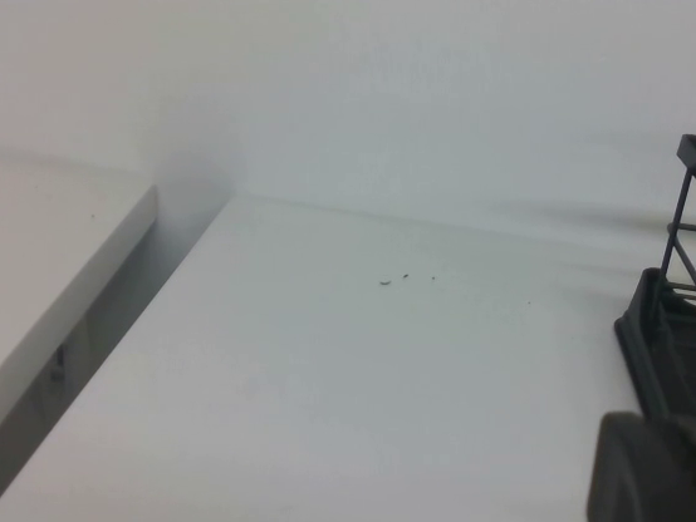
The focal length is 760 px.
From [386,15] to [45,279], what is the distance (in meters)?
0.288

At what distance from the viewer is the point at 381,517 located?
0.342m

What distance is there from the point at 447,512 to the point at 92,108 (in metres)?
0.432

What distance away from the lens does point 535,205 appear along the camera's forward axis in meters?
0.590

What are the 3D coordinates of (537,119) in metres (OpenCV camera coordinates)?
(0.137, -0.103, 0.556)

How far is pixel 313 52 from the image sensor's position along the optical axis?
56.0 cm

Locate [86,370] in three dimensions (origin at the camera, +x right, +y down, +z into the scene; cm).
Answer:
(-19.2, 8.1, 56.3)

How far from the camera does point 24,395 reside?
1.435 ft

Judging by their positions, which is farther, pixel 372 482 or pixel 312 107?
pixel 312 107

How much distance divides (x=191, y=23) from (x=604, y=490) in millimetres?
524

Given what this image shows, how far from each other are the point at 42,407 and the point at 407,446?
0.239 m

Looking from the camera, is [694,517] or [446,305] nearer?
[694,517]

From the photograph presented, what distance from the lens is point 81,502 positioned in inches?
13.19

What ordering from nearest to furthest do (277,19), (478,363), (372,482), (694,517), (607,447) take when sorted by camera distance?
(694,517) → (607,447) → (372,482) → (478,363) → (277,19)

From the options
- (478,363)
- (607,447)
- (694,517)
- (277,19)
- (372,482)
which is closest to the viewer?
(694,517)

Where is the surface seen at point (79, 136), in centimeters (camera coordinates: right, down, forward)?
(-21.6, -10.0, 62.8)

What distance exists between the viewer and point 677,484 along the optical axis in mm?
86

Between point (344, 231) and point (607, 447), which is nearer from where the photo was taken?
point (607, 447)

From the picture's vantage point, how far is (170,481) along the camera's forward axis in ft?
1.149

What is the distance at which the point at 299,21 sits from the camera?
551 millimetres

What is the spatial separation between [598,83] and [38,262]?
1.308 ft

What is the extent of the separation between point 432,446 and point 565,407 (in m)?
0.089

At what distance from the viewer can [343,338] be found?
465 millimetres
